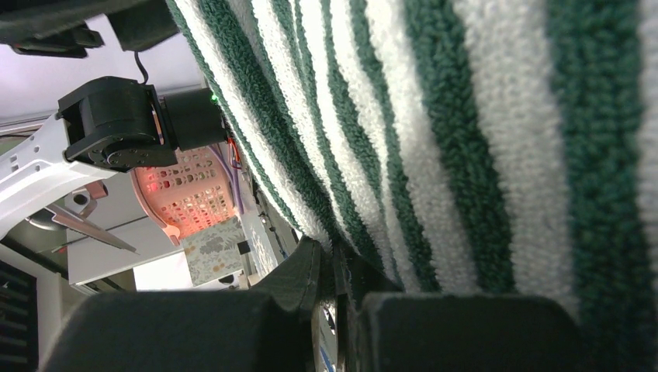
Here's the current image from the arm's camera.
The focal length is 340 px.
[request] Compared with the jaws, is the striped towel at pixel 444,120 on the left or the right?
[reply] Right
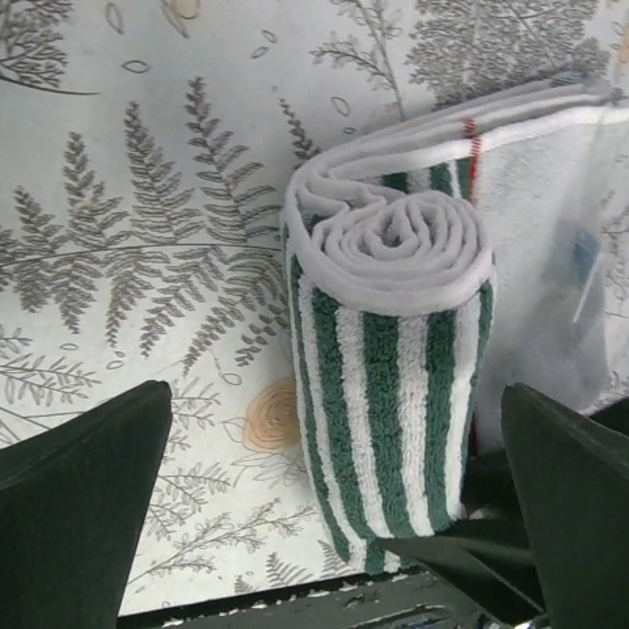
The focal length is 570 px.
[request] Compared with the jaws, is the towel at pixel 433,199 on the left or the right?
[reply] Right
